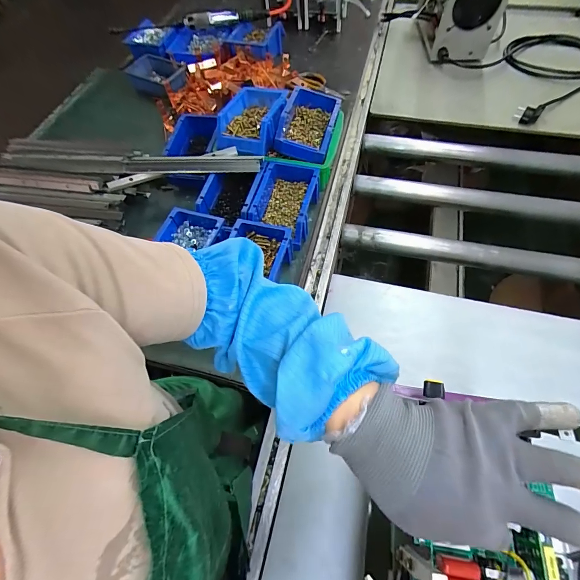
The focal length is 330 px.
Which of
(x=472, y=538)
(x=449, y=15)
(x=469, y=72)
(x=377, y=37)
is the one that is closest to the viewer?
(x=472, y=538)

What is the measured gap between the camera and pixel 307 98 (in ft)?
2.272

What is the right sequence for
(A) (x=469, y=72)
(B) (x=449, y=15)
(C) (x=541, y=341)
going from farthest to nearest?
(A) (x=469, y=72) > (B) (x=449, y=15) > (C) (x=541, y=341)

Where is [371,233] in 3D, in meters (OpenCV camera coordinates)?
(0.169, -0.117, 0.668)

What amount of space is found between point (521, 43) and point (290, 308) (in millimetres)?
1161

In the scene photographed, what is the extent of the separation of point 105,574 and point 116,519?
25 millimetres

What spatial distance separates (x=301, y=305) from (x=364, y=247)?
440 millimetres

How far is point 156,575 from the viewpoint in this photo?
195mm

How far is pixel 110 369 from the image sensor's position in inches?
7.85

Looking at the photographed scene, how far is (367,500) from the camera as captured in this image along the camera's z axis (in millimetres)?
443

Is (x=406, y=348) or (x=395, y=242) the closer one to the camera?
(x=406, y=348)

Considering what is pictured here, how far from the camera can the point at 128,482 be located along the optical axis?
0.199 m

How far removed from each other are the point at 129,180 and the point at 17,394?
58.2 cm

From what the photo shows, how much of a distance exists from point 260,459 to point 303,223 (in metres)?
0.380

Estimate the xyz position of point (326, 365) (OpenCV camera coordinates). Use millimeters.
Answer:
(25, 51, 221)

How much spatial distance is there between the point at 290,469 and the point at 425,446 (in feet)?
1.021

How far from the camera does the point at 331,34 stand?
1.014m

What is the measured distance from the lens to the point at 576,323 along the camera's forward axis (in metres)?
0.527

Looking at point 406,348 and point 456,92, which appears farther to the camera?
point 456,92

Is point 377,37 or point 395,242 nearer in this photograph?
point 395,242

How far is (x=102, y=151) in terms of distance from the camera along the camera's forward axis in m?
0.712

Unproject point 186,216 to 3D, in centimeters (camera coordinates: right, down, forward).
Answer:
(-18.6, -13.4, 59.7)

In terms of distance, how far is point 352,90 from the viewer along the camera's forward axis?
0.849m
